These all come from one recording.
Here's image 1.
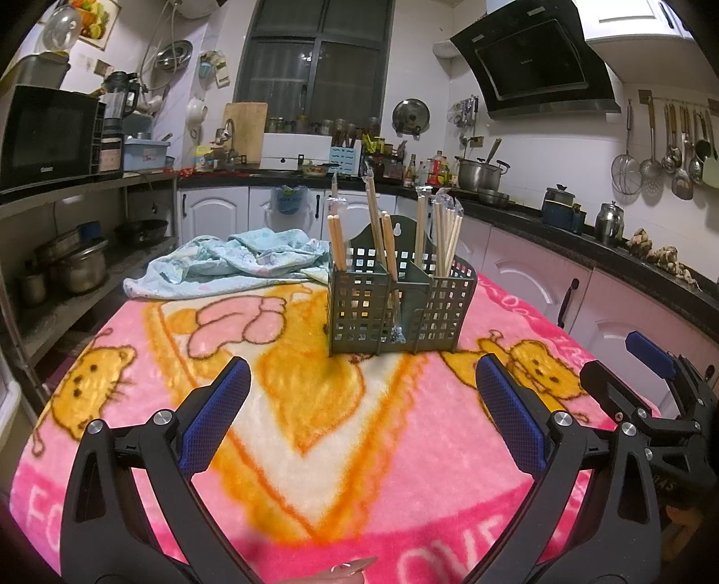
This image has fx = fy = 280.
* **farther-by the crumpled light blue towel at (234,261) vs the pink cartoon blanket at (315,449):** 29 cm.
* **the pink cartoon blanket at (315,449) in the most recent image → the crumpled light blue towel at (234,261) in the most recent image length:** 40 cm.
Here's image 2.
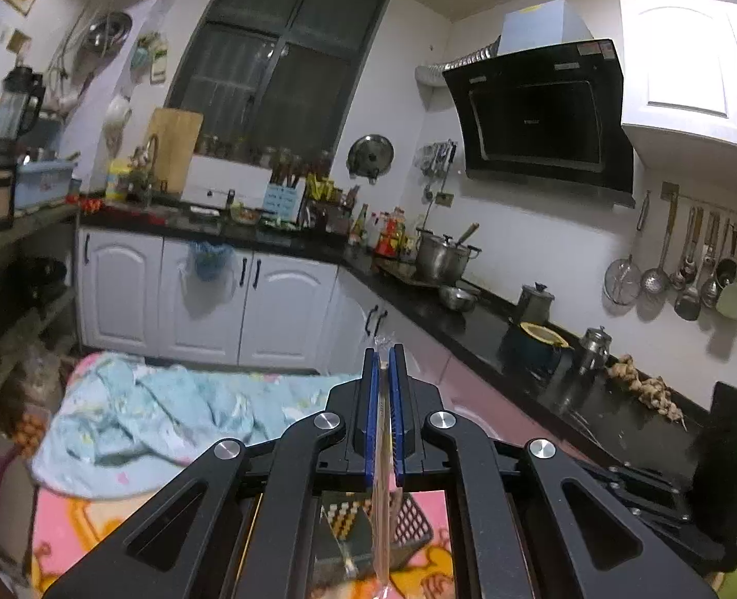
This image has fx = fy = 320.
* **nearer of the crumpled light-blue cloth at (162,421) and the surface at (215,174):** The crumpled light-blue cloth at (162,421).
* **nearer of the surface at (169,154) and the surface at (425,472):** The surface at (425,472).
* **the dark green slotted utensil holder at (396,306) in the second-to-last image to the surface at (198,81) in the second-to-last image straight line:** 203 cm.
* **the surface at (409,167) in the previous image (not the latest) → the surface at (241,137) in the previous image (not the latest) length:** 122 cm.
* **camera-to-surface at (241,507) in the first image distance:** 13 cm.
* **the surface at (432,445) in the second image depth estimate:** 7 cm.
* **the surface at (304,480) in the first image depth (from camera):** 17 cm.
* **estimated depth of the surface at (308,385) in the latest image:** 72 cm.
